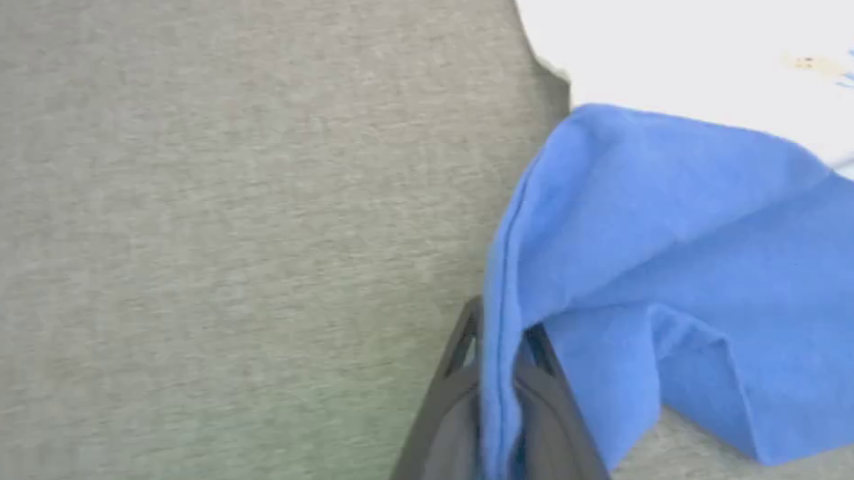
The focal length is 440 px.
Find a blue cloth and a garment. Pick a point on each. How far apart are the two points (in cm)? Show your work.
Blue cloth: pixel (807, 305), depth ≈ 12.2 cm
Garment: pixel (779, 242), depth ≈ 12.4 cm
Difference in the image plane ≈ 1.9 cm
Depth difference = 12.4 - 12.2 = 0.2 cm
Straight-line distance = sqrt(difference in the image plane^2 + depth difference^2) = sqrt(1.9^2 + 0.2^2) = 1.9 cm
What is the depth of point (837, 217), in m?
0.127
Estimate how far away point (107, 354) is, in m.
0.117
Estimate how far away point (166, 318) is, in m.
0.119
